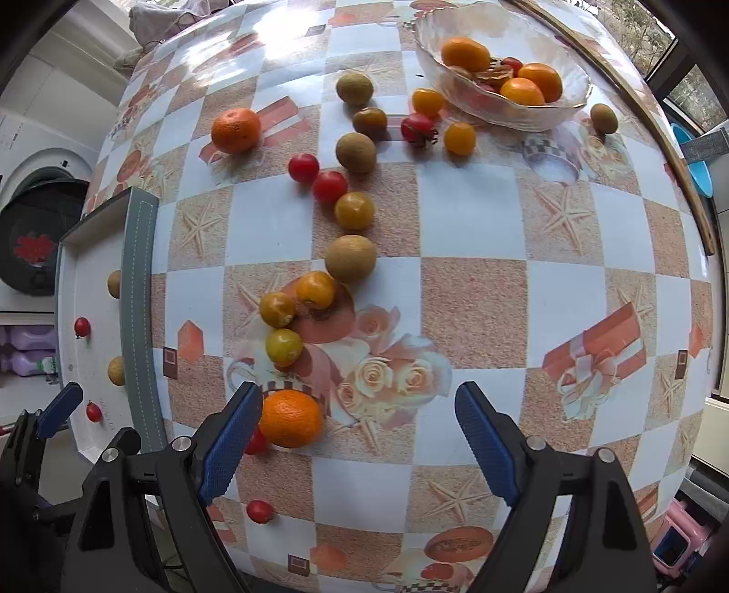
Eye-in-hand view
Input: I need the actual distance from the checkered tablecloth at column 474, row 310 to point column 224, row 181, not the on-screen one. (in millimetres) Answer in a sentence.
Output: My estimate is 201 mm.
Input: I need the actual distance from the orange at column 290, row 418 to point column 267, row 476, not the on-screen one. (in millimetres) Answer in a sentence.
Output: My estimate is 79 mm.
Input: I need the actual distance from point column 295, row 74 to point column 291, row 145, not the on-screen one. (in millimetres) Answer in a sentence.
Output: My estimate is 88 mm.
